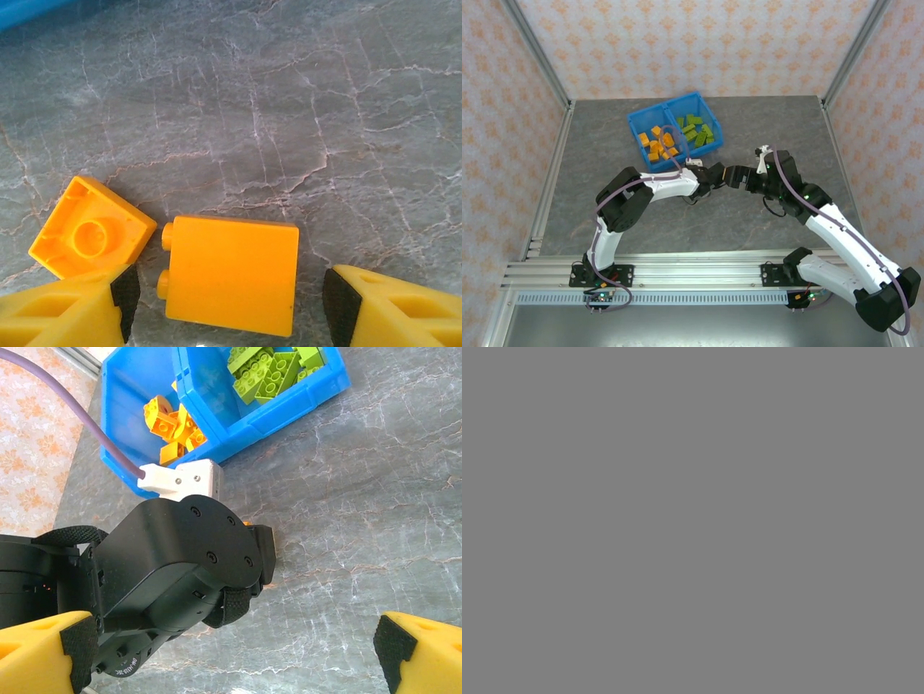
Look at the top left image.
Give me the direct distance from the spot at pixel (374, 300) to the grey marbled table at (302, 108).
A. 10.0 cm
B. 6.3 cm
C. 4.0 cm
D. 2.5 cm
B.

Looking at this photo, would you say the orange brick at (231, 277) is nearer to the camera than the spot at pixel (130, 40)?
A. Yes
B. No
A.

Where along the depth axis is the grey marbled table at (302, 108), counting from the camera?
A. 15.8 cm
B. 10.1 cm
B.

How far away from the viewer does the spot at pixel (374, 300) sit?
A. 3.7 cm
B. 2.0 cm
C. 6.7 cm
C.

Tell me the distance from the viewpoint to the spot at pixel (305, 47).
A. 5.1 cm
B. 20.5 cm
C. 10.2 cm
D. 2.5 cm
C.

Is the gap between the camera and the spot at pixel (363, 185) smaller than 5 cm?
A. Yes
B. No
B.

